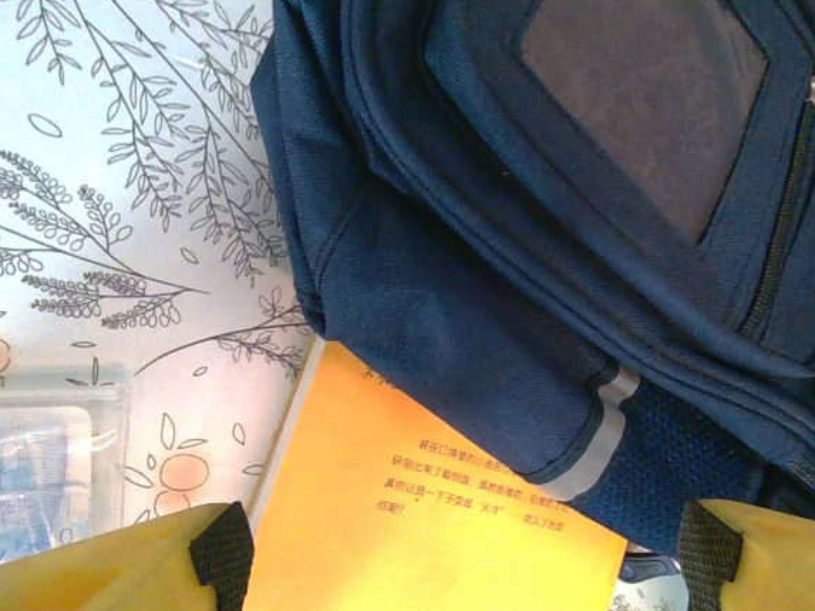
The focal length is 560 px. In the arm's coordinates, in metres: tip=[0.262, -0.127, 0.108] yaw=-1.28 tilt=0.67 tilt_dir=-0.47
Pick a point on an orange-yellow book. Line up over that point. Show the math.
Orange-yellow book: at (406, 552)
Spot straight below the gripper: (336, 444)
Offset right in the picture ≈ 0.022 m
Offset up in the picture ≈ -0.037 m
Picture right, in the arm's axes = (cos(yaw), sin(yaw)) = (cos(-1.28), sin(-1.28)) = (0.287, -0.958)
Picture up, in the arm's axes = (-sin(yaw), cos(yaw)) = (0.958, 0.287)
Move = offset right × picture right + offset up × picture up = 0.022 × (0.287, -0.958) + (-0.037) × (0.958, 0.287) = (-0.029, -0.032) m
Target = tip + move = (0.262, -0.127) + (-0.029, -0.032) = (0.233, -0.159) m
Length of the move = √((-0.029)² + (-0.032)²) = 0.043 m
Lined up before the move (within 0.02 m)? 0.043 ≥ 0.02, so no
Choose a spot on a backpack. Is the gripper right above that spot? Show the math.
Backpack: at (596, 213)
Spot straight below the gripper: (336, 444)
Offset right in the picture ≈ 0.048 m
Offset up in the picture ≈ 0.061 m
Picture right, in the arm's axes = (cos(yaw), sin(yaw)) = (cos(-1.28), sin(-1.28)) = (0.287, -0.958)
Picture up, in the arm's axes = (-sin(yaw), cos(yaw)) = (0.958, 0.287)
Move = offset right × picture right + offset up × picture up = 0.048 × (0.287, -0.958) + 0.061 × (0.958, 0.287) = (0.072, -0.028) m
Target = tip + move = (0.262, -0.127) + (0.072, -0.028) = (0.334, -0.155) m
Length of the move = √(0.072² + (-0.028)²) = 0.077 m
Lined up (within 0.02 m)? 0.077 ≥ 0.02, so no
